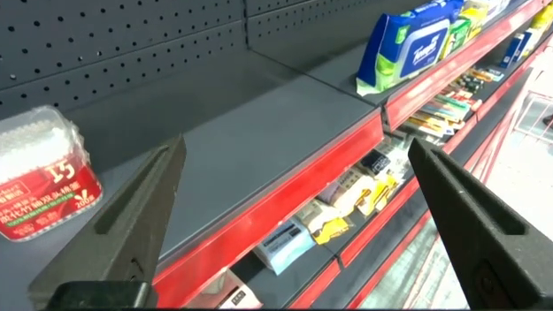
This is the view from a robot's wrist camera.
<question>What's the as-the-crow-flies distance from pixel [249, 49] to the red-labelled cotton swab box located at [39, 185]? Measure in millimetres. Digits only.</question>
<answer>438</answer>
